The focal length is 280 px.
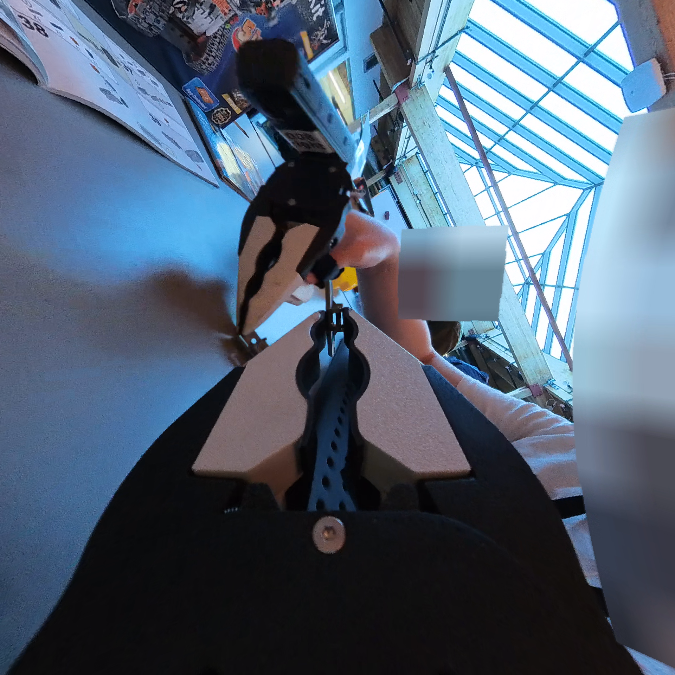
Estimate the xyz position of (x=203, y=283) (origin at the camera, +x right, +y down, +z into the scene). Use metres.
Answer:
(-0.103, -0.041, 0.216)

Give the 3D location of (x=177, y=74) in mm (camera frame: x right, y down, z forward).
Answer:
(-197, -323, 348)

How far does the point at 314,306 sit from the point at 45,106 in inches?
14.46

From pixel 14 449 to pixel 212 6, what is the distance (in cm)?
44.4

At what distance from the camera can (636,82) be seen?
1.844 meters

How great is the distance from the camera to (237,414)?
0.078 m

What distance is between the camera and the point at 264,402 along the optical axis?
8.2 centimetres

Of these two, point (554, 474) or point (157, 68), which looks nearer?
point (554, 474)

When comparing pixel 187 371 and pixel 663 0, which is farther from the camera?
pixel 663 0

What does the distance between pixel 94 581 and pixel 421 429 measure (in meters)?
0.070

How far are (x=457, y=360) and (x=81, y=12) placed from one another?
58.60 inches

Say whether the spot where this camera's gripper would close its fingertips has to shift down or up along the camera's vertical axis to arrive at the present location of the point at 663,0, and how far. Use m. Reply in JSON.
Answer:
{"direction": "up", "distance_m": 1.924}

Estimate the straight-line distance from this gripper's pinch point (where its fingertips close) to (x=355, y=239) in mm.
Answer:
147

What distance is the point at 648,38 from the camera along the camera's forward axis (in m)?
1.737

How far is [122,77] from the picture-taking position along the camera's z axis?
0.808 ft

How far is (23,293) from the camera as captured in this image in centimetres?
10.6

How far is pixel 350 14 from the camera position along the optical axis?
15.998 feet

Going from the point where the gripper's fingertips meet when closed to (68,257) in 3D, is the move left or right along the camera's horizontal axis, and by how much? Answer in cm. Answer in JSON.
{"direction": "left", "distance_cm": 12.2}

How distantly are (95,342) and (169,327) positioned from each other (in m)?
0.044

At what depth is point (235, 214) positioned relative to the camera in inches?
13.85

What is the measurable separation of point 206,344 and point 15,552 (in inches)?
4.86

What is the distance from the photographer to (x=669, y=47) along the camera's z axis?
167.5 cm

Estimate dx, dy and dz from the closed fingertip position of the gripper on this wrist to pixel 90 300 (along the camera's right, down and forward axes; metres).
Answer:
(-0.112, -0.002, -0.024)

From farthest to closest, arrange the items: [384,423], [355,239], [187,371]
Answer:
[355,239] > [187,371] > [384,423]

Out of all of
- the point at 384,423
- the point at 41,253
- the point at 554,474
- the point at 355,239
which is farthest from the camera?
the point at 554,474

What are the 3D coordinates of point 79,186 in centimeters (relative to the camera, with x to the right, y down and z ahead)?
(-13.9, -8.2, 15.3)

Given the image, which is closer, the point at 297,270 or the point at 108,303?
the point at 108,303
